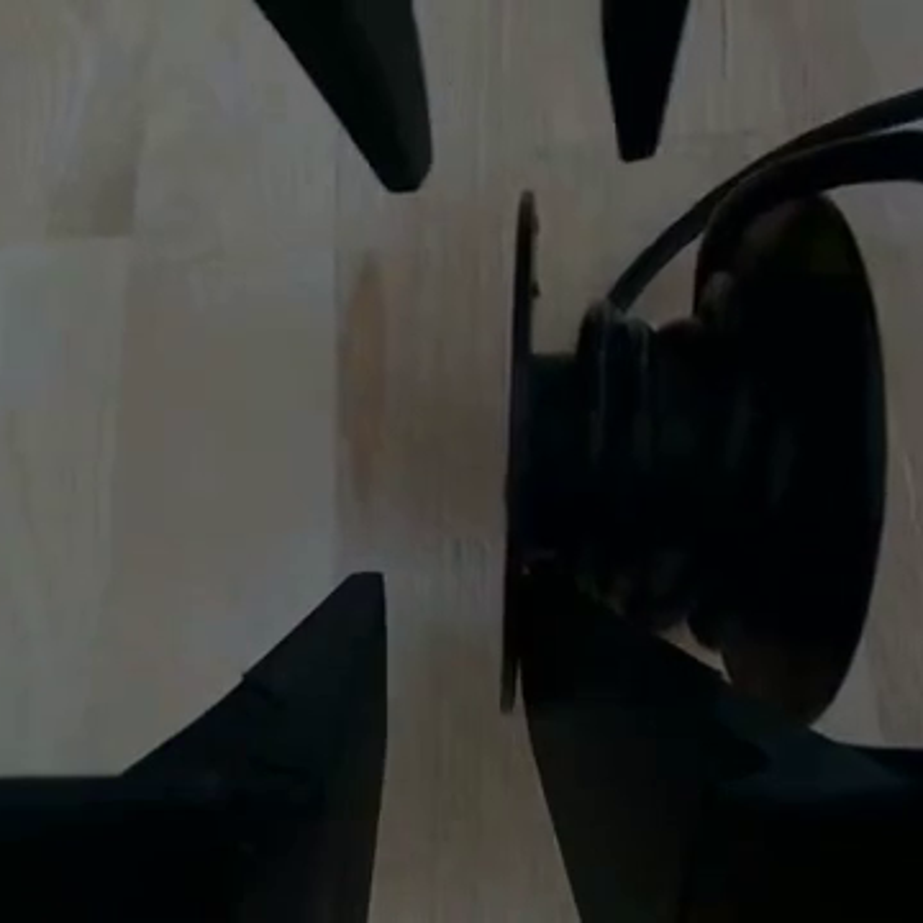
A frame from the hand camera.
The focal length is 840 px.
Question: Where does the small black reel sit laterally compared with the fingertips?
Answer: My estimate is 28 millimeters right.

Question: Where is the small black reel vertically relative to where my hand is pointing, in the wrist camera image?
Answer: Just 25 millimeters up.

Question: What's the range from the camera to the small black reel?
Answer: Around 100 millimeters.

